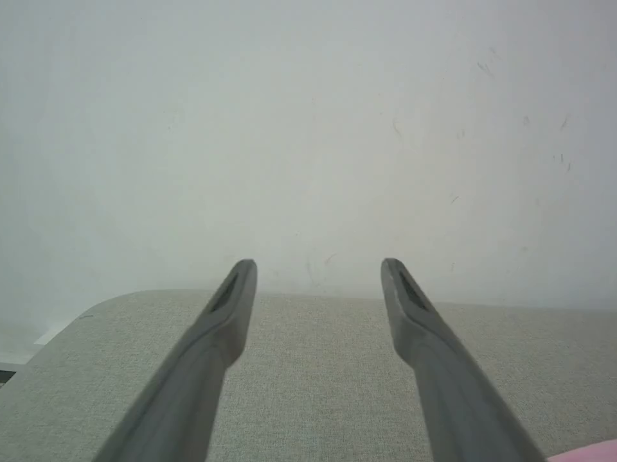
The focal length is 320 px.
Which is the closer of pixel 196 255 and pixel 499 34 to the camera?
pixel 499 34

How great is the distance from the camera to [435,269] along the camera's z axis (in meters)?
0.567

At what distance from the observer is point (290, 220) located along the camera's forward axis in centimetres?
54.1

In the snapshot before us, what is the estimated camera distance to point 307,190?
51.8 cm

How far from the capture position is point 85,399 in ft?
0.917

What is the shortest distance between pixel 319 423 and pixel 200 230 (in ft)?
1.282

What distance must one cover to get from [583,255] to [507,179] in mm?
229

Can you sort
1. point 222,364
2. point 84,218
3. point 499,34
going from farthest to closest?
point 84,218 > point 499,34 > point 222,364

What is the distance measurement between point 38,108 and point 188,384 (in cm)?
60.4

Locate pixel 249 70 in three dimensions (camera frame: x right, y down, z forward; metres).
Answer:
(-0.084, -0.229, 0.450)

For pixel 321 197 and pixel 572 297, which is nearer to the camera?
pixel 321 197

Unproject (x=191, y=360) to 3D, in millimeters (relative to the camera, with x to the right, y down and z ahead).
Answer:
(-26, 28, 72)

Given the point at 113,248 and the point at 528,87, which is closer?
the point at 528,87

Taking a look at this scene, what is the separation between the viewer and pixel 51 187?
53.3cm

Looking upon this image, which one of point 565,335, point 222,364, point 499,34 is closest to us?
point 222,364

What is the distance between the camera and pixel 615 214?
50.8 centimetres

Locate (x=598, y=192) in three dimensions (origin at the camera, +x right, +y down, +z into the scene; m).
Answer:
(0.491, -0.064, 0.494)

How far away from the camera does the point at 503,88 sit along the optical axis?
1.439ft

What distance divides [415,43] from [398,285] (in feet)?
1.481

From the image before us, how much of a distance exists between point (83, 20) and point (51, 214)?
1.036 ft

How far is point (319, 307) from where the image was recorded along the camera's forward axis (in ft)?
1.380

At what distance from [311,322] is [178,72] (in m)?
0.392

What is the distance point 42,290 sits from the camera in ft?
2.051
